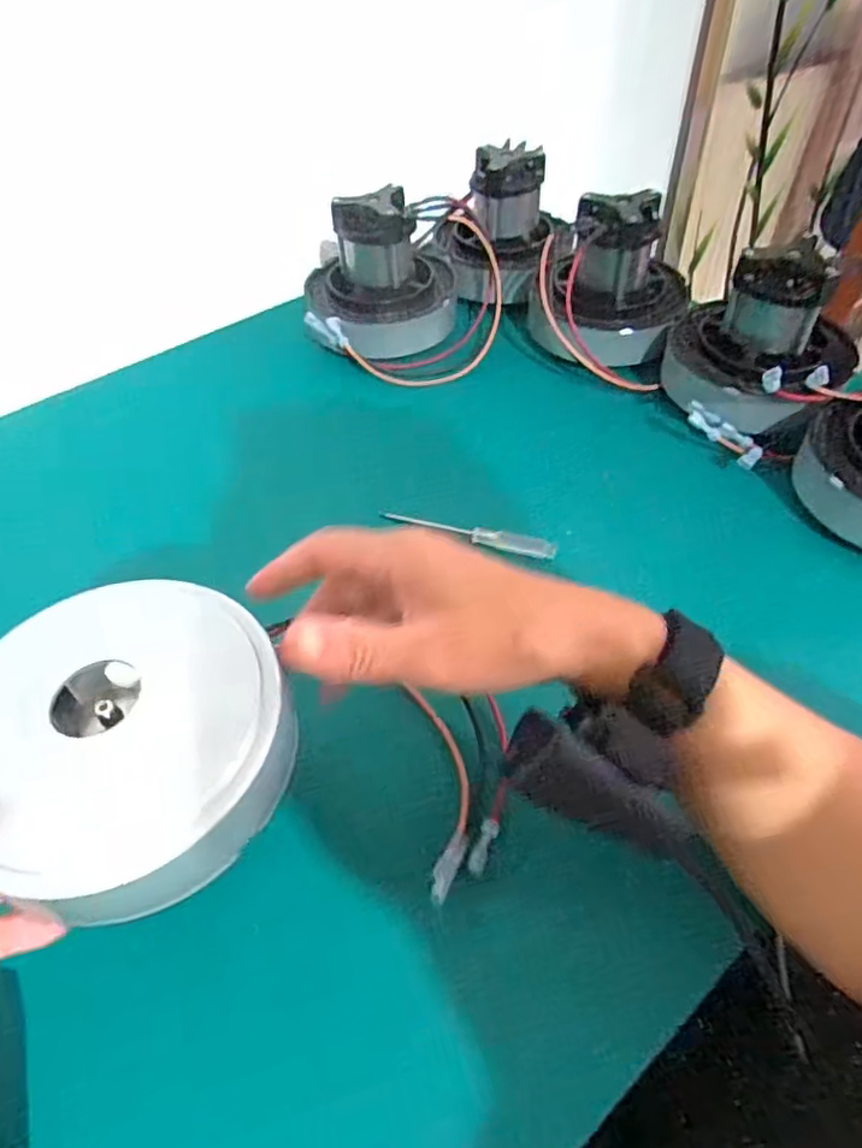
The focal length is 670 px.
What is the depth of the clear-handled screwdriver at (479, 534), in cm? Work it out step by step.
Opposite edges: (383, 518), (556, 554)
True span parallel to the image plane ≈ 11.3 cm
Apparent span = √((556 - 383)² + (554 - 518)²) = 177 px
Depth = focal length · true span / apparent span = 670 · 11.3 / 177 = 42.8 cm
